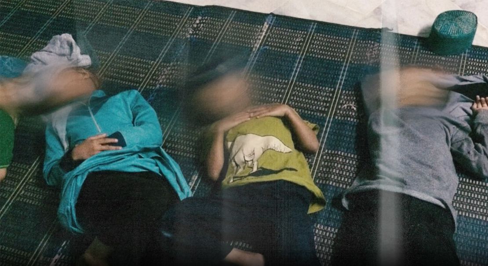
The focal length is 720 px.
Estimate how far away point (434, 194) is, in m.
2.497
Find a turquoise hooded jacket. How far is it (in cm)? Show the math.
Position in the image: (125, 159)
Edges: (43, 172), (160, 127)
Size in pixels = √((160 − 43)² + (172 − 127)²) = 125 px
Real size ≈ 47.9 cm
Distance = focal length × real size ÷ size in pixels = 720 × 47.9 ÷ 125 = 275.9 cm
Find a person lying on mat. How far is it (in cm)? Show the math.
Position in the image: (109, 170)
Edges: (71, 45), (136, 264)
Size in pixels = √((136 − 71)² + (264 − 45)²) = 228 px
Real size ≈ 84.6 cm
Distance = focal length × real size ÷ size in pixels = 720 × 84.6 ÷ 228 = 267.2 cm
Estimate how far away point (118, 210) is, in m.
2.556
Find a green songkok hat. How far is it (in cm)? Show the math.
Position in the image: (452, 32)
Edges: (431, 49), (475, 14)
Size in pixels = √((475 − 431)² + (49 − 14)²) = 56 px
Real size ≈ 22.9 cm
Distance = focal length × real size ÷ size in pixels = 720 × 22.9 ÷ 56 = 294.4 cm
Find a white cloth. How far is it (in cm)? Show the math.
Position in the image: (51, 66)
Edges: (57, 35), (65, 150)
Size in pixels = √((65 − 57)² + (150 − 35)²) = 115 px
Real size ≈ 47.5 cm
Distance = focal length × real size ÷ size in pixels = 720 × 47.5 ÷ 115 = 297.4 cm
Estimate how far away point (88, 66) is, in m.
2.977
